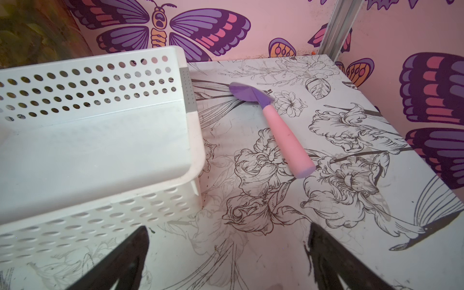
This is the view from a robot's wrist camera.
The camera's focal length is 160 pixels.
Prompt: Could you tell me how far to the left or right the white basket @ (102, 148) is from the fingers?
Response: Close to 6.9 in left.

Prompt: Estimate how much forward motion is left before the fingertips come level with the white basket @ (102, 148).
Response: 5.3 in ahead.

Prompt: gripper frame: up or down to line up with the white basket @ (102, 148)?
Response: Move the gripper down.

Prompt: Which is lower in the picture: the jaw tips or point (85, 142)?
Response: In the picture, the jaw tips appear lower than point (85, 142).

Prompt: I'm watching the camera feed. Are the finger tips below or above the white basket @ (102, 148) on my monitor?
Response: The finger tips appear below the white basket @ (102, 148) in the image.

